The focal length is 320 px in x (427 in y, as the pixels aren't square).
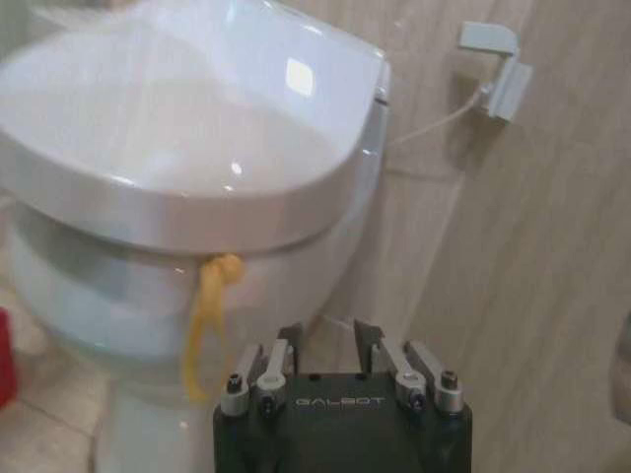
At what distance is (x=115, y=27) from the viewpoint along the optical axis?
14.96 inches

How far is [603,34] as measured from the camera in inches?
20.09

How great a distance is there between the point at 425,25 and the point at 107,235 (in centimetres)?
78.6

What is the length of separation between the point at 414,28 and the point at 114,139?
0.739 metres

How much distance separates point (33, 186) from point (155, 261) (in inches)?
3.45

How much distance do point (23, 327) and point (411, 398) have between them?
0.753 meters

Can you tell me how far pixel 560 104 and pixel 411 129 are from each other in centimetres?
33.7

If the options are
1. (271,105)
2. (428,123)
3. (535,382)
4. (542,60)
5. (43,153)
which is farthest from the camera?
(428,123)

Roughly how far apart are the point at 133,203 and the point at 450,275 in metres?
0.789

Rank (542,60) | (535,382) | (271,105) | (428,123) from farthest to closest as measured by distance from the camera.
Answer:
(428,123) → (542,60) → (535,382) → (271,105)

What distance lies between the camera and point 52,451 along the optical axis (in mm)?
454

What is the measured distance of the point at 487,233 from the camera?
2.399 ft

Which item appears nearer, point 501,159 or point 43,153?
point 43,153

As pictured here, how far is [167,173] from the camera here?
9.08 inches

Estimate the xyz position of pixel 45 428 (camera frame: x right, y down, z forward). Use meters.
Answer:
(-0.416, 0.216, 0.472)

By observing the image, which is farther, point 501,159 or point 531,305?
point 501,159

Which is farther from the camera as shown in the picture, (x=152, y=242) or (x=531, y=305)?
(x=531, y=305)

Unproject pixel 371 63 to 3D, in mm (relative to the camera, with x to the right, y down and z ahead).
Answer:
(77, -197, 472)

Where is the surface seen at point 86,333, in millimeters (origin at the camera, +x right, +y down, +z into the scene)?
(-189, 58, 253)

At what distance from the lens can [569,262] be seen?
45.5 centimetres

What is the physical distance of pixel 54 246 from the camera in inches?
9.52

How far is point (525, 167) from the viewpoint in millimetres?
627

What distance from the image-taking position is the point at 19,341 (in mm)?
562
